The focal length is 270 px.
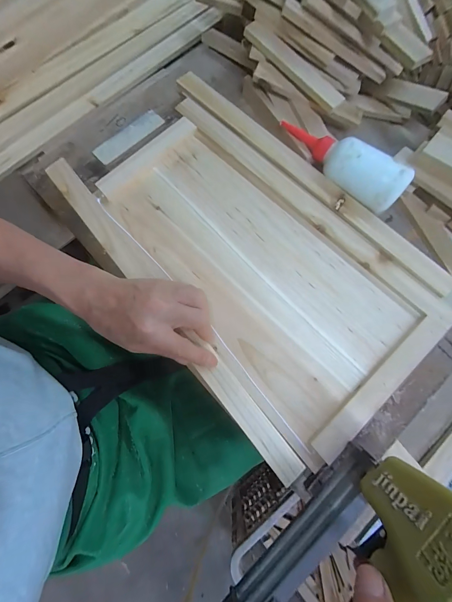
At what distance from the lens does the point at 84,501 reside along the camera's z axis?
1.037 feet

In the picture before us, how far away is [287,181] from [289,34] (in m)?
0.19

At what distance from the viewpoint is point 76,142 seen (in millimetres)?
392

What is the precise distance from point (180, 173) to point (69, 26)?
0.904 feet

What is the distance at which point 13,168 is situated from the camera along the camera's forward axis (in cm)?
39.8

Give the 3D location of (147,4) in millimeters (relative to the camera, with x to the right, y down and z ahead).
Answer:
(-126, -474, 437)

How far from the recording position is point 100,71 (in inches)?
16.28

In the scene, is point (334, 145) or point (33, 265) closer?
point (33, 265)

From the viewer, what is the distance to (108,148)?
0.37 m

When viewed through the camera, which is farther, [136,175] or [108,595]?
[108,595]

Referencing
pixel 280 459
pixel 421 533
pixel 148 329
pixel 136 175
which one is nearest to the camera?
pixel 421 533

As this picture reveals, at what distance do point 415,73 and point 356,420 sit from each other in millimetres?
487

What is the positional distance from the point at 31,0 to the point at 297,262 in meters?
0.53

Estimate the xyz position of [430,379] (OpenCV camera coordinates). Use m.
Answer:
(0.229, 0.088, 0.306)

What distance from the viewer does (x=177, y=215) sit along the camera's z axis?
1.173 ft

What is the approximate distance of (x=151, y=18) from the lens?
1.426 feet

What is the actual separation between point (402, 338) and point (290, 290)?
0.458 feet

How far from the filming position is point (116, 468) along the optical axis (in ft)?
1.14

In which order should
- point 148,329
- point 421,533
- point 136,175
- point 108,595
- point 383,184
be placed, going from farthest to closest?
point 108,595 > point 136,175 > point 383,184 > point 148,329 > point 421,533

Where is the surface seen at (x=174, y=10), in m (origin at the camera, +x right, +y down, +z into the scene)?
(-0.082, -0.467, 0.439)

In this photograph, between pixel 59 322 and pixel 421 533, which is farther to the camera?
pixel 59 322

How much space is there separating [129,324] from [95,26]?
471mm

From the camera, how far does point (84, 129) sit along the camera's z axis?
0.40 meters
